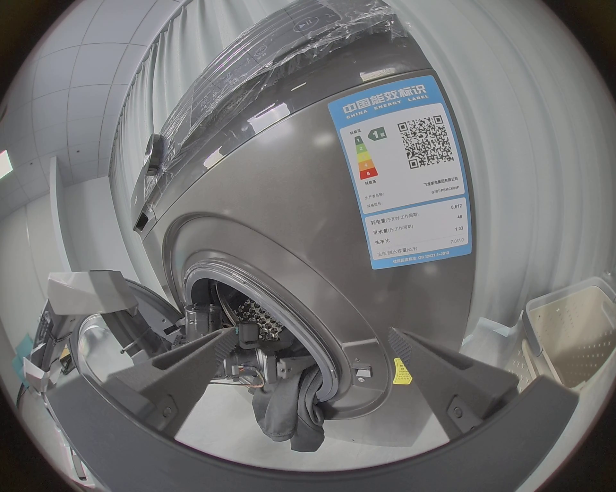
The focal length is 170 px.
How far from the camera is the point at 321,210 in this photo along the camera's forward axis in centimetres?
10.8

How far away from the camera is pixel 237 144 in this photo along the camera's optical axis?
0.11 meters

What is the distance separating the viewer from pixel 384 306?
115 mm

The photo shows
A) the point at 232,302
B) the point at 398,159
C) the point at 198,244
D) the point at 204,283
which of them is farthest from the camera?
the point at 232,302

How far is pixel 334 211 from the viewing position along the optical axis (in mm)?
104

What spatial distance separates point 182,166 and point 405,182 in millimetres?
207

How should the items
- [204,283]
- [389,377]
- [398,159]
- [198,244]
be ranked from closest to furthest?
[398,159]
[389,377]
[198,244]
[204,283]

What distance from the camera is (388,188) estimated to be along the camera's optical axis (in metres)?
0.09

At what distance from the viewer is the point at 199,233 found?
0.605 feet

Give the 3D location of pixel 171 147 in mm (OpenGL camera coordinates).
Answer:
(-156, 113, -140)

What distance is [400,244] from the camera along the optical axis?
95mm

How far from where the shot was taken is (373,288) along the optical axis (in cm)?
11.3

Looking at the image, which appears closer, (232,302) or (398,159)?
(398,159)

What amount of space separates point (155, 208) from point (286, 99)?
0.26 meters

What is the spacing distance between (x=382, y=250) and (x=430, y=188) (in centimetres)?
4.7

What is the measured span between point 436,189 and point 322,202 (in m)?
0.07

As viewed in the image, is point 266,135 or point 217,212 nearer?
point 266,135

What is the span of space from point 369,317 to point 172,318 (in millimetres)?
410

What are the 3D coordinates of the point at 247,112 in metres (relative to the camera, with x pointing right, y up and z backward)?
(-0.044, 0.097, -0.098)

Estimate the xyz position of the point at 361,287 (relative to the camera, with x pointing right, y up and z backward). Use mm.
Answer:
(39, -31, -117)

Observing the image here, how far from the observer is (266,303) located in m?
0.17

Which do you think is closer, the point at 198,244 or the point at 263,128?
the point at 263,128

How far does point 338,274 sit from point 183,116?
0.23 meters
